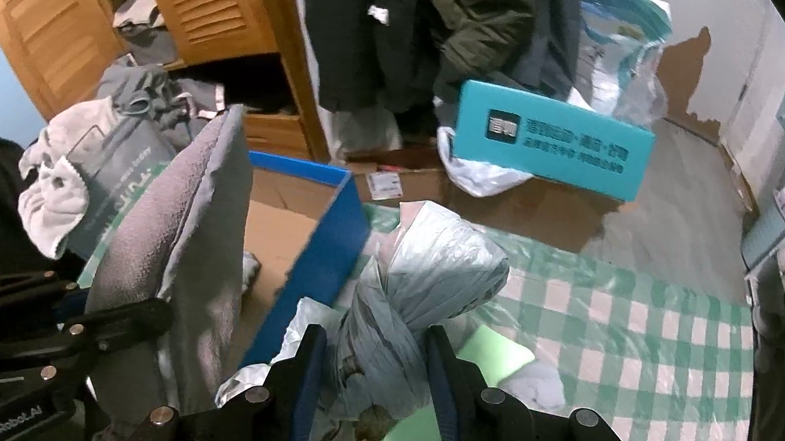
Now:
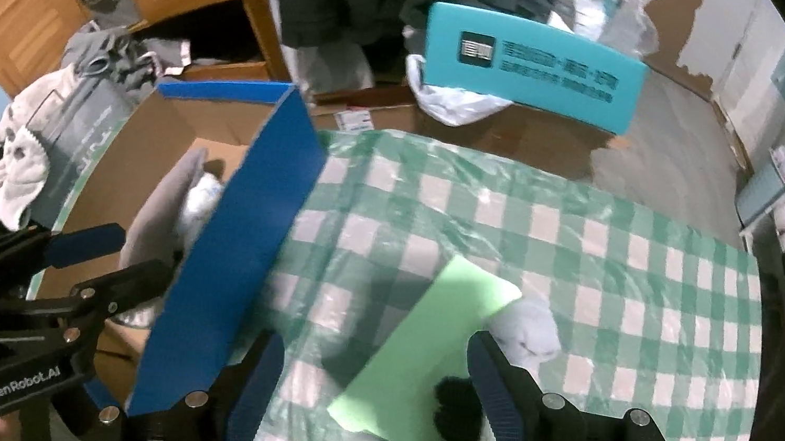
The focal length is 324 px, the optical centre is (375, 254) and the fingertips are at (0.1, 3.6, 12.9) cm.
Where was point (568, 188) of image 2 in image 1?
[578, 264]
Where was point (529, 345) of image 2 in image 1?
[539, 401]
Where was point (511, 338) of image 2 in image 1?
[525, 396]
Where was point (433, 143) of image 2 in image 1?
[463, 223]
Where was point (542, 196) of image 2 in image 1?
[556, 271]
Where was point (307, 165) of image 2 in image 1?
[354, 239]
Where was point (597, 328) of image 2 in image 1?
[598, 384]
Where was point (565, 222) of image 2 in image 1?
[575, 294]
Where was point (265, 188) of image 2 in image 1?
[321, 263]
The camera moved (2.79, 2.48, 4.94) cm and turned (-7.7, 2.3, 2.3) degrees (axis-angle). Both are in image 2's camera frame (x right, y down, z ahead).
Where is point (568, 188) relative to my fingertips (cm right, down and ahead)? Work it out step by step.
Same point in image 1: (578, 264)
Lens distortion: too large to triangulate
Depth ≈ 28.2 cm
Right of the camera ≈ 19.6 cm
Down from the camera ≈ -6.7 cm
Offset = (right, down, depth) − fingertips = (19.6, -6.7, 28.2) − (0.1, 3.6, 12.9) = (19.5, -10.3, 15.3) cm
Between the fingers? no
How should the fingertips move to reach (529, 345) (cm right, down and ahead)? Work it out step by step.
Same point in image 1: (539, 401)
Lens distortion: too large to triangulate
Depth ≈ 21.6 cm
Right of the camera ≈ 11.6 cm
Down from the camera ≈ 6.9 cm
Offset = (right, down, depth) − fingertips = (11.6, 6.9, 21.6) − (0.1, 3.6, 12.9) = (11.5, 3.3, 8.7) cm
Between the fingers? no
